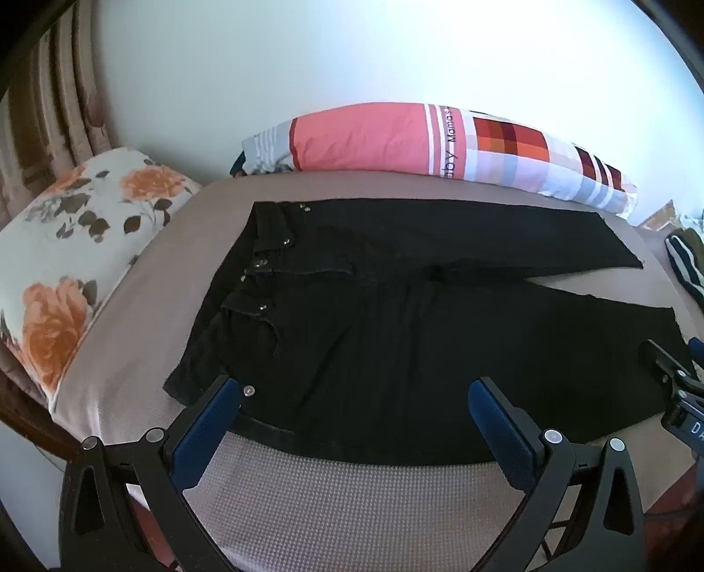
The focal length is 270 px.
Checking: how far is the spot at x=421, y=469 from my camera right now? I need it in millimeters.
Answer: 178 millimeters
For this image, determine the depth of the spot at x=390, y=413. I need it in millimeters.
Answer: 208 millimeters
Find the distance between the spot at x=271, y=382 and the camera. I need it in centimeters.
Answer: 22.5 centimeters
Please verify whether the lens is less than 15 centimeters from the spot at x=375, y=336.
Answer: no
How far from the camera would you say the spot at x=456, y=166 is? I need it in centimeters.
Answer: 47.1 centimeters
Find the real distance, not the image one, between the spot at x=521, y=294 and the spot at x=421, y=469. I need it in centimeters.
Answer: 23.0 centimeters
